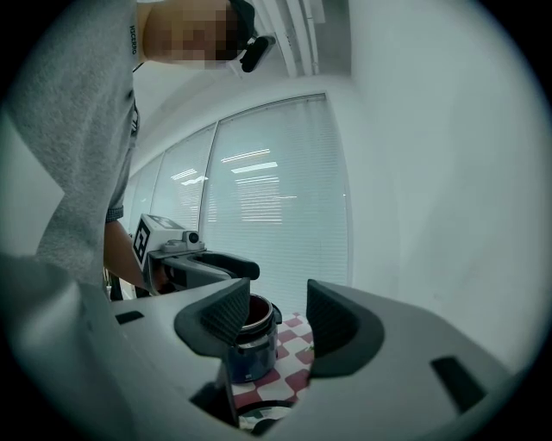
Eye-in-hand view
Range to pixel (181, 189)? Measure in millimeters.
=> It's roughly 1139 millimeters from the lens.
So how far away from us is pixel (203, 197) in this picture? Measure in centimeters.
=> 101.3 centimeters, roughly.
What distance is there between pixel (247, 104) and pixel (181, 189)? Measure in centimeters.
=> My estimate is 107.8 centimeters.
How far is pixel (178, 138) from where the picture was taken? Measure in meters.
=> Somewhere near 1.359 meters.
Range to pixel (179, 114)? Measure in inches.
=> That's 60.9 inches.
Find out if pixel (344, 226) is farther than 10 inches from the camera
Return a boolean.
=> True
